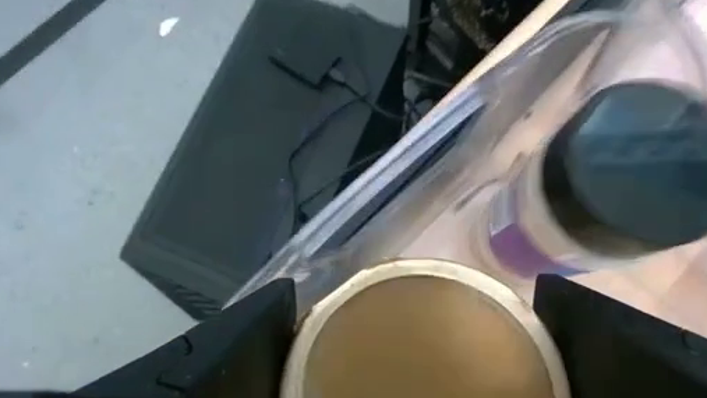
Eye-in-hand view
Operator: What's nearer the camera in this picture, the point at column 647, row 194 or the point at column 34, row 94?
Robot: point at column 647, row 194
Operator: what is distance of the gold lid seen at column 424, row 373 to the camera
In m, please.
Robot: 0.087
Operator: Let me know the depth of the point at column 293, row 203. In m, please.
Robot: 0.620
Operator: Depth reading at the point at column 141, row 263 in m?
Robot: 0.613
